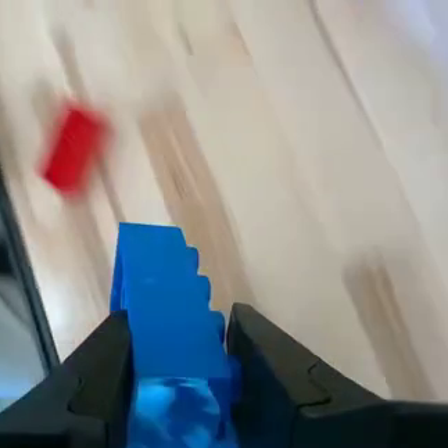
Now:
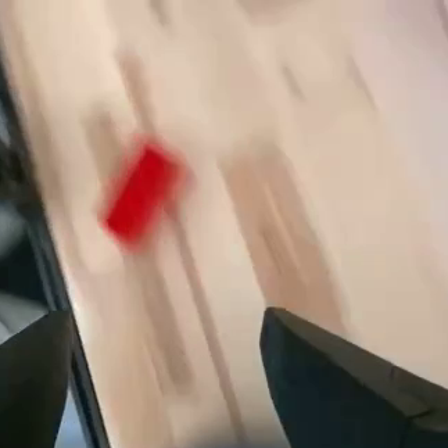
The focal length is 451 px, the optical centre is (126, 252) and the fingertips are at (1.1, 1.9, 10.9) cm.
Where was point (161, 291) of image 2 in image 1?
[96, 233]
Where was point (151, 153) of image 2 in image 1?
[77, 113]
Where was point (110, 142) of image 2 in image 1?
[49, 109]
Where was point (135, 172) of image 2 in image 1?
[65, 130]
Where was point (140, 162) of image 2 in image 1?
[68, 121]
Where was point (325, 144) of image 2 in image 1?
[213, 91]
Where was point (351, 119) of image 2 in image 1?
[231, 67]
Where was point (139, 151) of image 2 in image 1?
[66, 112]
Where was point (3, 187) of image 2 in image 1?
out of view
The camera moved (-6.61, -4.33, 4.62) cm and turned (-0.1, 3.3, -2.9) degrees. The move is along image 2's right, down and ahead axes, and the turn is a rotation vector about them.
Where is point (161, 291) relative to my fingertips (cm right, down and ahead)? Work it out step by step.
In image 1: (96, 233)
Lens distortion: small
With the camera's turn undone = (96, 233) rotated by (0.1, -3.3, 2.9) degrees = (71, 230)
Shift in x = 71 − 161 = -90 px
Pixels from centre = 71 − 126 = -55 px
Depth = (focal length × move right − pixels from centre × move ahead) / shift = (451 × (-6.61) − (-55) × 4.62) / (-90) = (-2981.11 − (-254.1)) / (-90) = -2727.01 / (-90) = 30.3 cm
Right of the camera = (x − centre x) × depth / focal length = (161 − 126) × 30.3 / 451 = 2.4 cm
Down from the camera = (y − centre y) × depth / focal length = (291 − 252) × 30.3 / 451 = 2.6 cm
Offset = (right, down, depth) − fingertips = (2.4, 2.6, 30.3) − (1.1, 1.9, 10.9) = (1.3, 0.7, 19.4) cm
Between the fingers? no
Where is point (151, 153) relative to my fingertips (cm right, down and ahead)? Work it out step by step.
In image 1: (77, 113)
Lens distortion: small
With the camera's turn undone = (77, 113) rotated by (0.1, -3.3, 2.9) degrees = (58, 108)
Shift in x = 58 − 151 = -93 px
Pixels from centre = 58 − 126 = -68 px
Depth = (focal length × move right − pixels from centre × move ahead) / shift = (451 × (-6.61) − (-68) × 4.62) / (-93) = (-2981.11 − (-314.16)) / (-93) = -2666.95 / (-93) = 28.7 cm
Right of the camera = (x − centre x) × depth / focal length = (151 − 126) × 28.7 / 451 = 1.6 cm
Down from the camera = (y − centre y) × depth / focal length = (153 − 252) × 28.7 / 451 = -6.3 cm
Offset = (right, down, depth) − fingertips = (1.6, -6.3, 28.7) − (1.1, 1.9, 10.9) = (0.5, -8.2, 17.8) cm
Between the fingers? no
